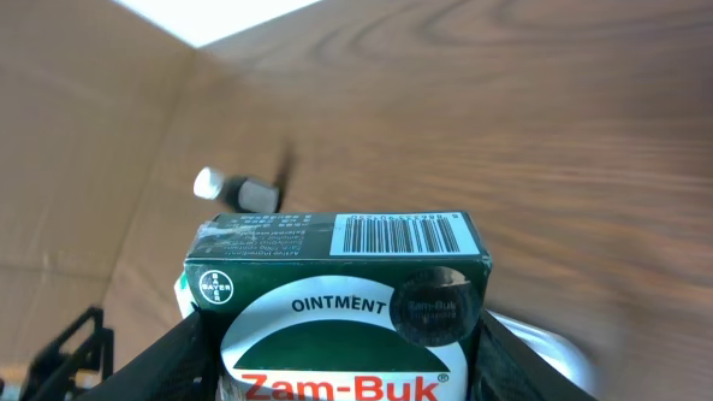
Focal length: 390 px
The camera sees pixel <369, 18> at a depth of 518 mm.
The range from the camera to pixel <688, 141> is 258 mm.
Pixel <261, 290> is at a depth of 78 mm.
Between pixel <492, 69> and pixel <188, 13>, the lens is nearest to pixel <492, 69>.
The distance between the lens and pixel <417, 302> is 77 mm.
